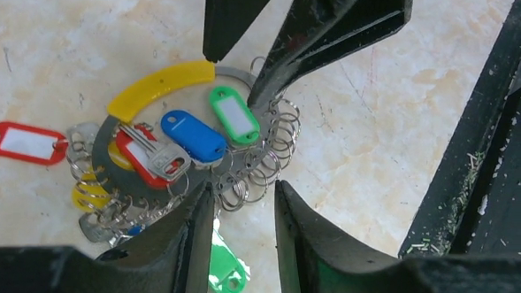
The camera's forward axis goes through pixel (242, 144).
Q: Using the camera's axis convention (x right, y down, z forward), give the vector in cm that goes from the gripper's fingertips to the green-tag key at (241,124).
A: [-0.2, -3.3, 8.6]
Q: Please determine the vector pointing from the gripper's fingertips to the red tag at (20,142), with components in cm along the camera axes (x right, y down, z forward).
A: [-13.5, -2.1, 5.8]
